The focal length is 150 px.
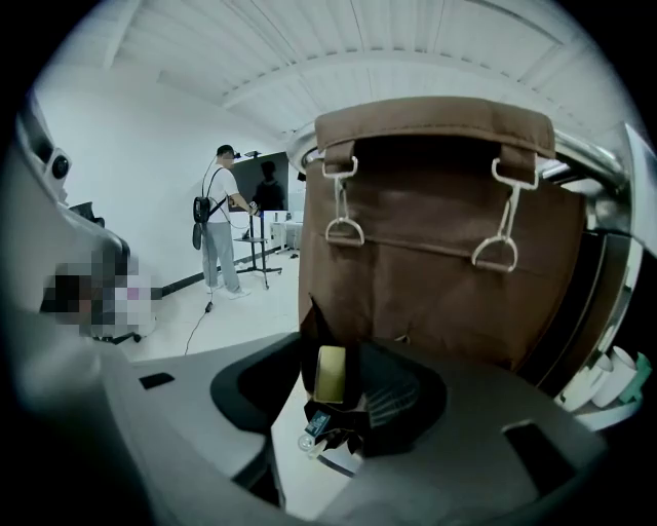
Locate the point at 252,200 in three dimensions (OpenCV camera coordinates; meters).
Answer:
(-1.030, -0.800, 1.844)

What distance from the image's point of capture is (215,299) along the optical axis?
157.8cm

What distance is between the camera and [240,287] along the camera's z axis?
178.7cm

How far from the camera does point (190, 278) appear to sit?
1.824 m

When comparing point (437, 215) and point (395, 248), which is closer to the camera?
point (437, 215)

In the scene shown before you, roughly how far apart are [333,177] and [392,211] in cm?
4.6

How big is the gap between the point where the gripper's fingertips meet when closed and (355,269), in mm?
57

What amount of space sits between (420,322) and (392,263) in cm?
5.4

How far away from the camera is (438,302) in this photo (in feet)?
0.319

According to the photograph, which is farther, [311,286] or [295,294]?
[295,294]

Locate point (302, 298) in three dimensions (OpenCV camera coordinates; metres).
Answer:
(-0.036, 0.049, 0.199)

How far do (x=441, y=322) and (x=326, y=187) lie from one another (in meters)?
0.140

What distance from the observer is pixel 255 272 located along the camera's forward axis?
2.403 meters

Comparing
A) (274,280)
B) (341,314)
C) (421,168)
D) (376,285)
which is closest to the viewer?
(421,168)

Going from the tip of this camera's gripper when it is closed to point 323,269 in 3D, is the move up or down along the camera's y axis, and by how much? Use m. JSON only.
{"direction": "up", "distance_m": 0.045}

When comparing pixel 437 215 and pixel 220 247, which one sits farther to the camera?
pixel 220 247

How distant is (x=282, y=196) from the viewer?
1694 mm

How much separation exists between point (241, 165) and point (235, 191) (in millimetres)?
737

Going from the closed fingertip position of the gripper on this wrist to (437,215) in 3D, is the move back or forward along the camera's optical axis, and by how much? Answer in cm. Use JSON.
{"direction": "back", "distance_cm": 2.7}

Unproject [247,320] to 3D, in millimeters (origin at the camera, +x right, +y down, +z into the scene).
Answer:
(-789, 563, 1336)

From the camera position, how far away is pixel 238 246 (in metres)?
2.600

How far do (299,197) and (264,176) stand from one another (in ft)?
5.998

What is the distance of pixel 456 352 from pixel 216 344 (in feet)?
4.853

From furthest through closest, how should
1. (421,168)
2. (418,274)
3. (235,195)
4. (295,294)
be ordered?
(295,294)
(235,195)
(418,274)
(421,168)

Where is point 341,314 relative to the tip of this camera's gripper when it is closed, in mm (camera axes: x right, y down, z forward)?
(18, -1, 39)

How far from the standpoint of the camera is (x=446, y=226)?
3.12 inches

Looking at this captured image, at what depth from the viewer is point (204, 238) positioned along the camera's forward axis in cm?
146.2
